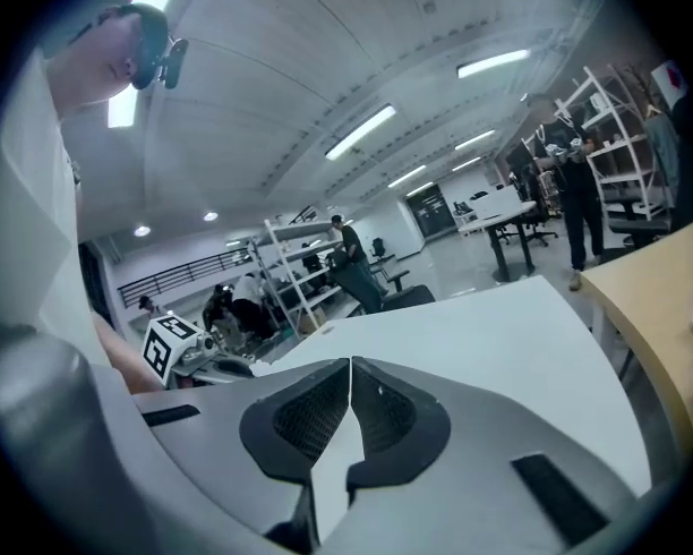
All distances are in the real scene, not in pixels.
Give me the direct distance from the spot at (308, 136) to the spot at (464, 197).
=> Measured in 3D, the distance from the spot at (308, 136) to the spot at (464, 197) is 4.90 m.
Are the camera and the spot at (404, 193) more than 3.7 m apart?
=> yep
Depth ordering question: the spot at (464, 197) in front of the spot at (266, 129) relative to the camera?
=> nope
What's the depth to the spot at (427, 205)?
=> In this image, the depth of the spot at (427, 205) is roughly 4.64 m.
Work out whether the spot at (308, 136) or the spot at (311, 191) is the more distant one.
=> Between the spot at (308, 136) and the spot at (311, 191), the one lying at greater depth is the spot at (311, 191).
